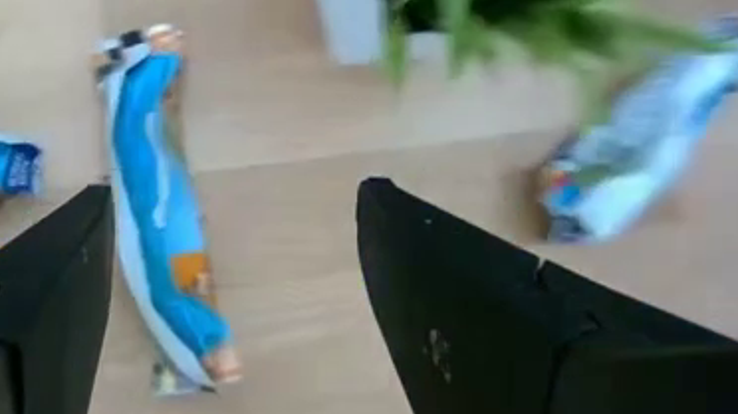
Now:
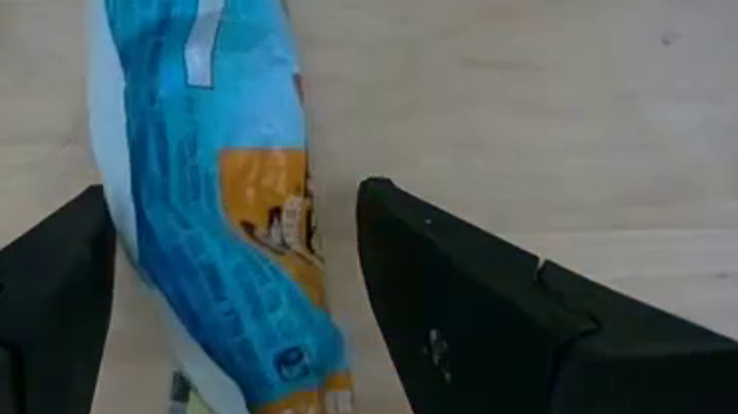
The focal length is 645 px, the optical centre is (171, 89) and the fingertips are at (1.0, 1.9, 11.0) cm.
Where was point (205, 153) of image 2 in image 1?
[166, 257]
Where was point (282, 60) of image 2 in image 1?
[192, 211]
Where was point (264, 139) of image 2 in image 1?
[188, 249]
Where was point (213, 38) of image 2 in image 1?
[166, 205]
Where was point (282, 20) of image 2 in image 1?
[191, 193]
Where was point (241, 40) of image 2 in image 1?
[176, 205]
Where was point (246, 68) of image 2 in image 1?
[179, 217]
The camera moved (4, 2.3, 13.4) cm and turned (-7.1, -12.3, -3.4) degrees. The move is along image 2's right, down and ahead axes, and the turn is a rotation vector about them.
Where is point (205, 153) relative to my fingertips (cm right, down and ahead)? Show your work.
In image 1: (166, 257)
Lens distortion: small
Corrected for the turn = (166, 257) rotated by (7.1, 12.3, 3.4) degrees = (297, 180)
Shift in x = 297 − 205 = 92 px
Pixels from centre = 297 − 171 = 126 px
Depth = (focal length × move right − pixels from centre × move ahead) ÷ shift = (645 × 4 − 126 × 13.4) ÷ 92 = (2580 − 1688.4) ÷ 92 = 891.6 ÷ 92 = 9.7 cm
Right of the camera = (x − centre x) × depth ÷ focal length = (205 − 171) × 9.7 ÷ 645 = 0.5 cm
Down from the camera = (y − centre y) × depth ÷ focal length = (153 − 89) × 9.7 ÷ 645 = 1.0 cm
From the fingertips = (right, down, depth) − fingertips = (0.5, 1.0, 9.7) − (1.0, 1.9, 11.0) = (-0.5, -0.9, -1.3) cm
Between the fingers? maybe
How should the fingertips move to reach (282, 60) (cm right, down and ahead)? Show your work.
In image 1: (192, 211)
Lens distortion: small
Corrected for the turn = (192, 211) rotated by (7.1, 12.3, 3.4) degrees = (327, 137)
Shift in y = 137 − 60 = 77 px
Pixels from centre = 137 − 89 = 48 px
Depth = (focal length × move down − pixels from centre × move ahead) ÷ shift = (645 × 2.3 − 48 × 13.4) ÷ 77 = (1483.5 − 643.2) ÷ 77 = 840.3 ÷ 77 = 10.9 cm
Right of the camera = (x − centre x) × depth ÷ focal length = (282 − 171) × 10.9 ÷ 645 = 1.9 cm
Down from the camera = (y − centre y) × depth ÷ focal length = (60 − 89) × 10.9 ÷ 645 = -0.5 cm
From the fingertips = (right, down, depth) − fingertips = (1.9, -0.5, 10.9) − (1.0, 1.9, 11.0) = (0.9, -2.4, -0.1) cm
Between the fingers? no
